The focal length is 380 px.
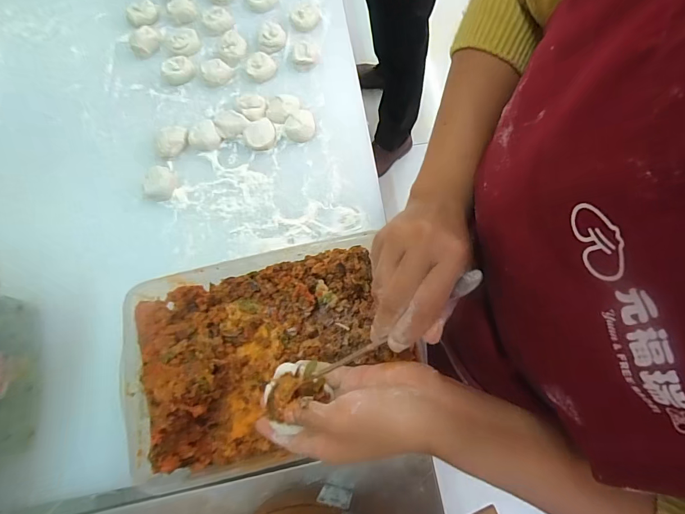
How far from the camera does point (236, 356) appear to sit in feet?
1.275

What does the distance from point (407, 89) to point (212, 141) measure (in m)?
0.798

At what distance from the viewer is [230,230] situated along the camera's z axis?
20.27 inches

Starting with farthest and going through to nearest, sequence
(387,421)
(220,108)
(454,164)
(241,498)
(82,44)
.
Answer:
1. (82,44)
2. (220,108)
3. (241,498)
4. (454,164)
5. (387,421)

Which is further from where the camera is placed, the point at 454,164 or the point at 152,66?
the point at 152,66

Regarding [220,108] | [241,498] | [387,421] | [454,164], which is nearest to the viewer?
[387,421]

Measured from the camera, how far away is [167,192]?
21.03 inches

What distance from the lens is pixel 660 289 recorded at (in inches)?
5.11

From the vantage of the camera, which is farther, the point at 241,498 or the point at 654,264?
the point at 241,498

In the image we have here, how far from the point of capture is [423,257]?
240 millimetres

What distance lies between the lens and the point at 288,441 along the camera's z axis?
29.2 cm

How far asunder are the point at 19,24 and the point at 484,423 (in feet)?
2.846

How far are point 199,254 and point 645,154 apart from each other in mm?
480

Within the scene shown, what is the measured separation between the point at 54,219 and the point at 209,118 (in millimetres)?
246

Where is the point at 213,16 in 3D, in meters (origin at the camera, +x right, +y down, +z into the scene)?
(-0.193, -0.365, 0.606)

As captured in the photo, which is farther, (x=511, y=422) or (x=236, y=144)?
(x=236, y=144)

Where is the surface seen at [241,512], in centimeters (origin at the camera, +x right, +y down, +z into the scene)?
(-10.3, 26.6, 41.2)

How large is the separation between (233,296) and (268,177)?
193 mm

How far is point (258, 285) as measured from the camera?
16.00 inches

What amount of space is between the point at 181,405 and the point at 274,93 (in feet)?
1.402

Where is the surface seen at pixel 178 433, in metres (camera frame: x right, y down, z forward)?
(-0.142, 0.155, 0.354)

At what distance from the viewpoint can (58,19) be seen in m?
0.653

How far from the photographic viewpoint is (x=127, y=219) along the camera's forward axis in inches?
21.27
